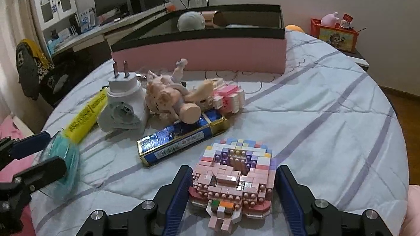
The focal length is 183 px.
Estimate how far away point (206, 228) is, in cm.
9.7
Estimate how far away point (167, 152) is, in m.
0.140
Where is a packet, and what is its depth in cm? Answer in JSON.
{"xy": [183, 140], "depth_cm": 14.2}
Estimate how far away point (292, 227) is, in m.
0.076
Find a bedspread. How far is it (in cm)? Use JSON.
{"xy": [325, 113], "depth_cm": 15.8}
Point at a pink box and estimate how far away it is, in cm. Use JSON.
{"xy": [204, 51], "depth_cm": 22.1}
